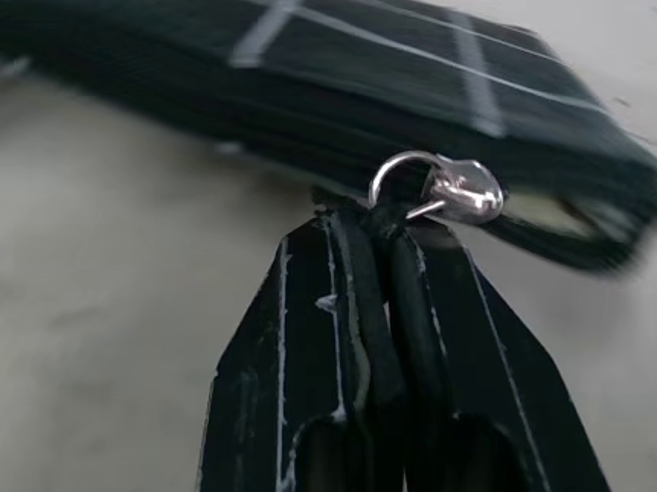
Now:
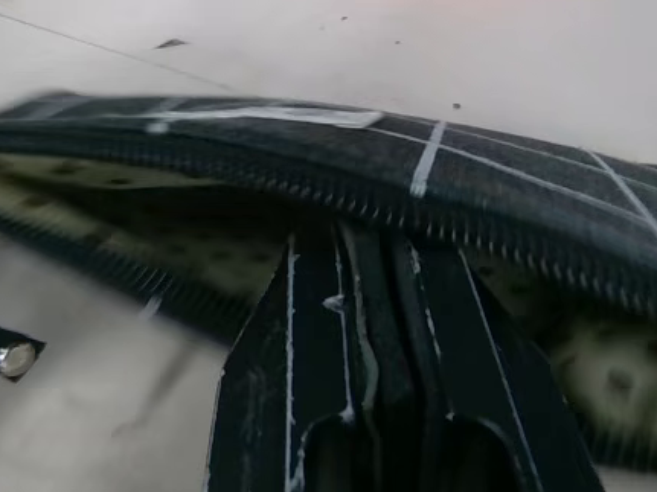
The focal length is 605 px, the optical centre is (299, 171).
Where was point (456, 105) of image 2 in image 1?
hidden
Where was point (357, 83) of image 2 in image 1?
out of view
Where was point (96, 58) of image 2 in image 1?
out of view
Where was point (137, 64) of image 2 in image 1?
out of view
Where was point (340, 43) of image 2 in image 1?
out of view
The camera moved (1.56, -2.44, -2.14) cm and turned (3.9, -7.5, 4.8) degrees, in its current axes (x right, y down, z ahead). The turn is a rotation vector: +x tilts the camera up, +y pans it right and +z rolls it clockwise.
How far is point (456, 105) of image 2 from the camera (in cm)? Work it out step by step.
Match in image 1: hidden, so can't triangulate
Depth ≈ 23.0 cm
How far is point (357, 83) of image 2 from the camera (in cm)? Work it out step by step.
Match in image 1: out of view, so can't triangulate
Depth ≈ 24.6 cm
